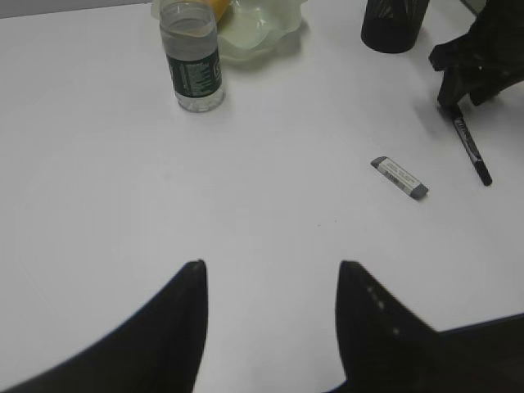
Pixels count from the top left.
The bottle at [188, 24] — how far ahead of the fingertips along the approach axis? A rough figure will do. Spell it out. thirty-four centimetres
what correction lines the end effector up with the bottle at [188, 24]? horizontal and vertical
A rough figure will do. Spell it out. left eight centimetres; up seven centimetres
